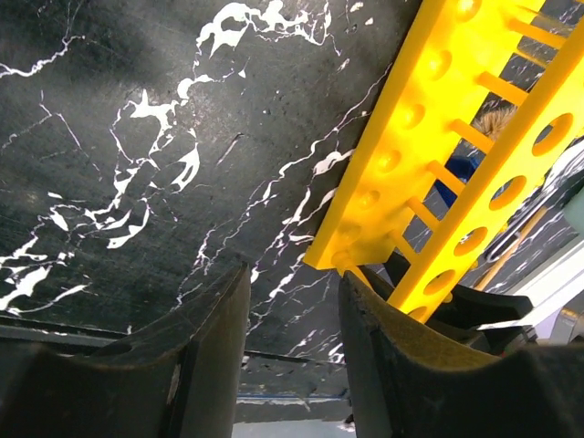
[request] Depth-wise, the spot at (185, 111) or the spot at (307, 276): which comes first?
[reply] the spot at (185, 111)
[request] Given the spot at (36, 60) and the spot at (206, 61), return the one closer to the camera.
[reply] the spot at (36, 60)
[request] So which is further, the spot at (414, 106) or the spot at (187, 31)?
[reply] the spot at (414, 106)
[request] I'm checking: the spot at (308, 274) further than 26 cm from the camera? (Y/N)
[reply] Y
[request] Using depth, how far is the spot at (307, 276) from the spot at (187, 31)?
[reply] 21.5 cm
[request] Any idea how far the spot at (414, 106) is from the spot at (206, 61)?
[reply] 11.6 cm
[request] Next, the distance between the spot at (185, 111) and the spot at (36, 60).
[reply] 6.2 cm
